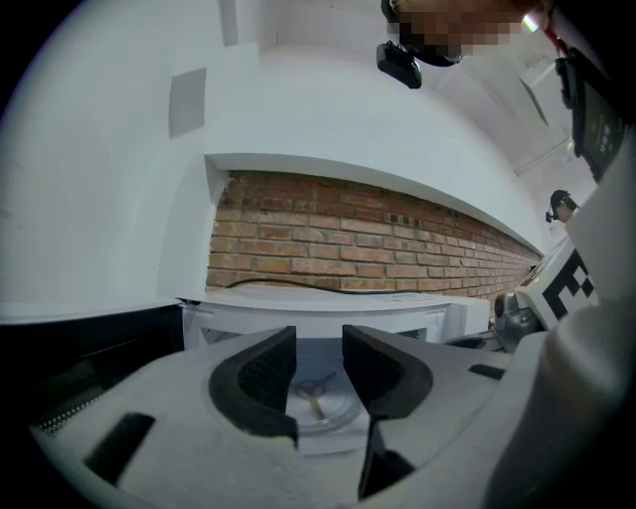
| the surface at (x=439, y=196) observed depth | 21.9 inches |
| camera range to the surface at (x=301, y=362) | 13.5 inches |
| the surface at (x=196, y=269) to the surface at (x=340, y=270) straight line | 19.4 inches |
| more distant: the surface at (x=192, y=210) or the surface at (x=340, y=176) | the surface at (x=340, y=176) |
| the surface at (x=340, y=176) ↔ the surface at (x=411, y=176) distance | 11.2 inches |
